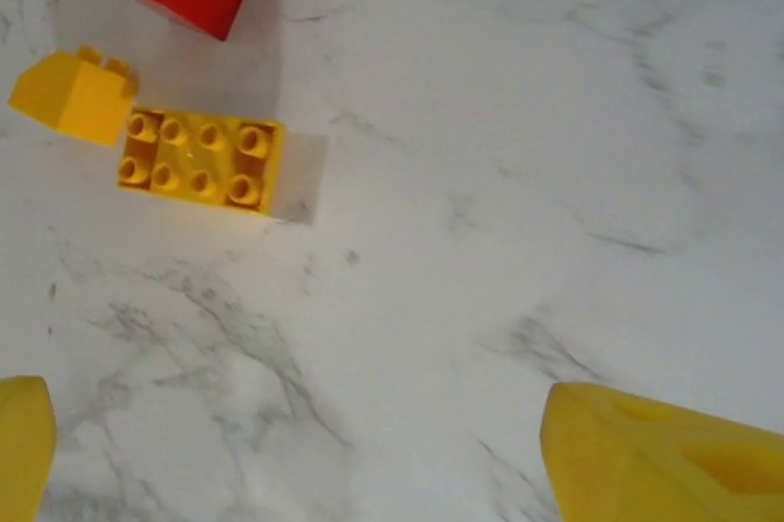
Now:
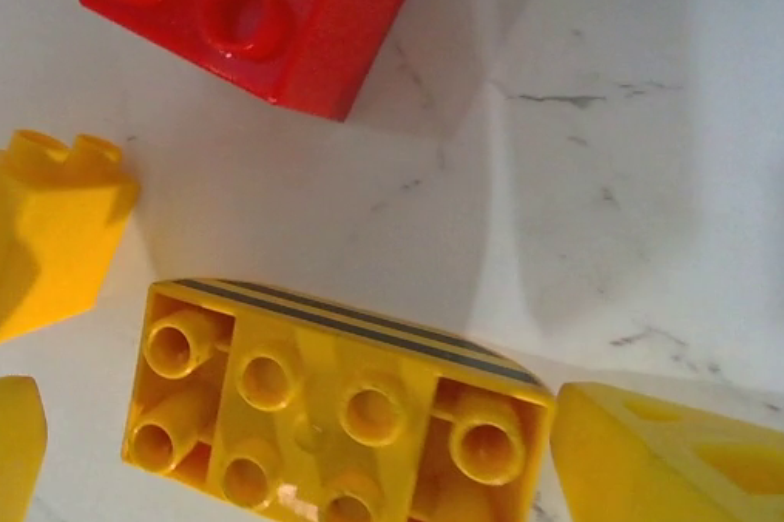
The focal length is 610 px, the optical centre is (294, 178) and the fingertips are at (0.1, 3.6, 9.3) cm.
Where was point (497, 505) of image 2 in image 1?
[259, 169]
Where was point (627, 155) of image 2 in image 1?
[334, 39]
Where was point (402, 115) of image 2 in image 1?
[248, 35]
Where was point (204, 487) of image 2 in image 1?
[149, 188]
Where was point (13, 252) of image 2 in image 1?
[74, 88]
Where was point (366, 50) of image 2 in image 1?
[226, 4]
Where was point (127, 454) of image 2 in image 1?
[120, 181]
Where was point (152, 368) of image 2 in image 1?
[131, 140]
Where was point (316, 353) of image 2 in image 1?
[193, 119]
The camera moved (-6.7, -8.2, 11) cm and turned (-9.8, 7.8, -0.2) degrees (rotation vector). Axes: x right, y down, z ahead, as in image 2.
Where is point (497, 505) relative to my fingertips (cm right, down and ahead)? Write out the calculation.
In image 1: (259, 169)
Lens distortion: small
Corrected for the turn = (259, 169) rotated by (9.8, -7.8, 0.2) degrees = (173, 62)
Parallax in y = 62 - 505 = -443 px
Pixels from centre = 62 - 178 = -116 px
Depth = (focal length * move down - pixels from centre * move ahead) / parallax = (610 * (-8.2) - (-116) * 11) / (-443) = (-5002 - (-1276)) / (-443) = -3726 / (-443) = 8.4 cm
Right of the camera = (x - centre x) * depth / focal length = (497 - 294) * 8.4 / 610 = 2.8 cm
Down from the camera = (y - centre y) * depth / focal length = (505 - 178) * 8.4 / 610 = 4.5 cm
From the fingertips = (right, down, depth) - fingertips = (2.8, 4.5, 8.4) - (0.1, 3.6, 9.3) = (2.7, 0.9, -0.9) cm
Between the fingers? maybe
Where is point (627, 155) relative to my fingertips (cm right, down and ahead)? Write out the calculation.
In image 1: (334, 39)
Lens distortion: small
Corrected for the turn = (334, 39) rotated by (9.8, -7.8, 0.2) degrees = (251, -77)
Parallax in x = 251 - 627 = -376 px
Pixels from centre = 251 - 294 = -43 px
Depth = (focal length * move right - pixels from centre * move ahead) / parallax = (610 * (-6.7) - (-43) * 11) / (-376) = (-4087 - (-473)) / (-376) = -3614 / (-376) = 9.6 cm
Right of the camera = (x - centre x) * depth / focal length = (627 - 294) * 9.6 / 610 = 5.2 cm
Down from the camera = (y - centre y) * depth / focal length = (155 - 178) * 9.6 / 610 = -0.4 cm
From the fingertips = (right, down, depth) - fingertips = (5.2, -0.4, 9.6) - (0.1, 3.6, 9.3) = (5.1, -4.0, 0.3) cm
Between the fingers? no
